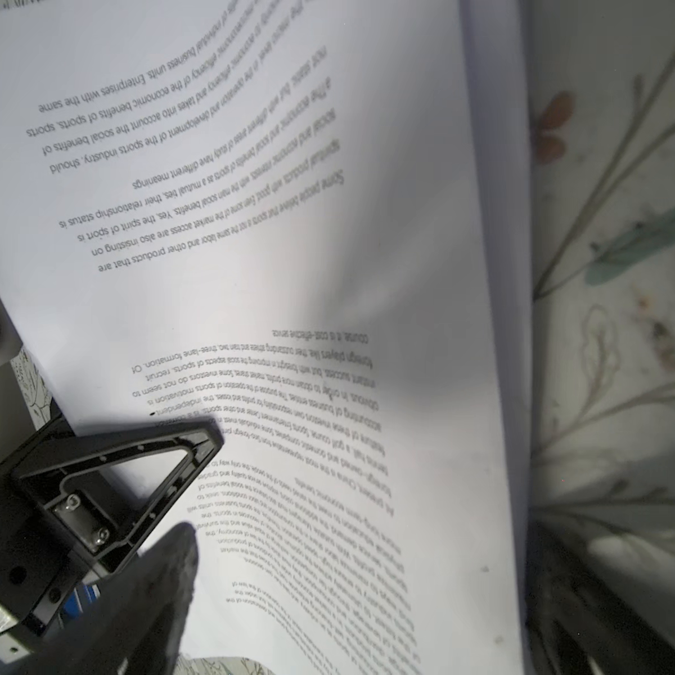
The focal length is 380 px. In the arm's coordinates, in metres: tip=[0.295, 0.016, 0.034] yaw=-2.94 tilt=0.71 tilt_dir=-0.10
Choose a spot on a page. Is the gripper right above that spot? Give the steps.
Page: pixel (209, 179)
Going straight down, the gripper lands at: (411, 490)
Gap right in the image ≈ -0.086 m
Gap up in the image ≈ 0.086 m
Image right, in the arm's axes = (cos(yaw), sin(yaw)) = (cos(-2.94), sin(-2.94)) = (-0.980, -0.200)
Image up, in the arm's axes = (-sin(yaw), cos(yaw)) = (0.200, -0.980)
Move = gap right · image right + gap up · image up = -0.086 · (-0.980, -0.200) + 0.086 · (0.200, -0.980) = (0.101, -0.067) m
New position = tip + move = (0.295, 0.016) + (0.101, -0.067) = (0.396, -0.051) m
Length of the move = √(0.101² + (-0.067)²) = 0.121 m
Lined up (within 0.02 m)? 0.121 ≥ 0.02, so no
